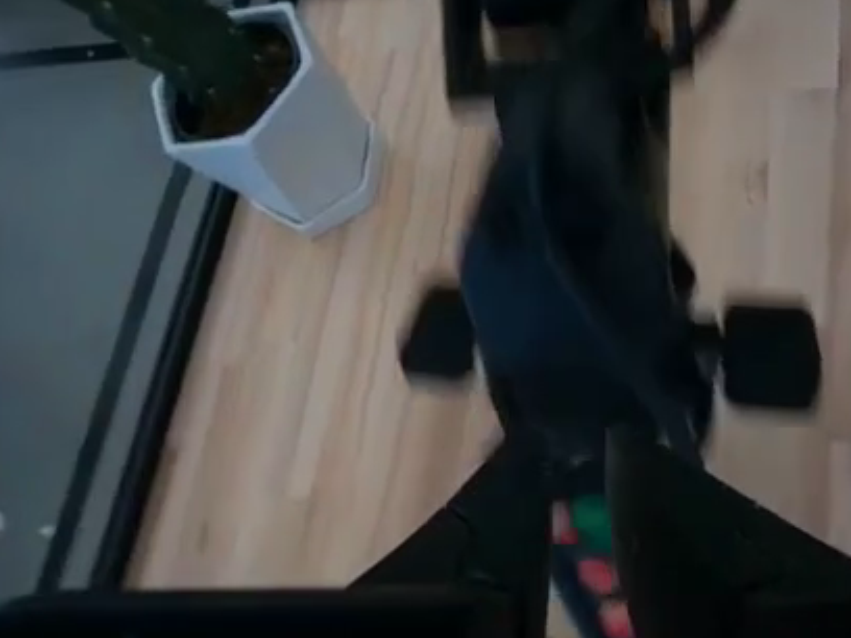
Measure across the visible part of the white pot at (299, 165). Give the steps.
Physical size ≈ 12.8 cm
Edge pixels: (204, 174), (340, 81)
Size in the image = √((340 - 204)² + (174 - 81)²) = 165 px
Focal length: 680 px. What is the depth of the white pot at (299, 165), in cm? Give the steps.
Depth = focal length × physical size / size in the image = 680 × 12.8 / 165 = 52.8 cm
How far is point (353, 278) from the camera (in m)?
0.584
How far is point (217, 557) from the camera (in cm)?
53.5
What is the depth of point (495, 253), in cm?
17.1
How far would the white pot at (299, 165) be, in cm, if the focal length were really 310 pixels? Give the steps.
Depth = focal length × physical size / size in the image = 310 × 12.8 / 165 = 24.0 cm
